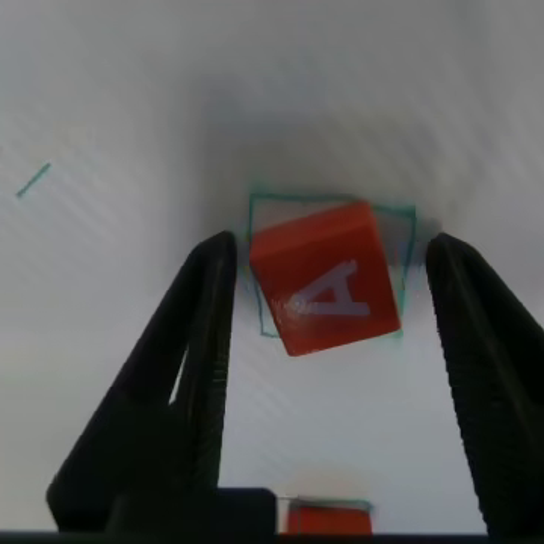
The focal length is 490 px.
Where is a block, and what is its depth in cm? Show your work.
Location: (319, 265)
Endpoints: (306, 217), (340, 343)
Apparent span = sqrt((340 - 306)^2 + (343 - 217)^2) = 131 px
Physical span ≈ 3.2 cm
Depth = focal length * physical span / apparent span = 490 * 3.2 / 131 = 12.0 cm
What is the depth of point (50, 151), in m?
0.112
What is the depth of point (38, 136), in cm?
11.0
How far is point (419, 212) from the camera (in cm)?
11.7
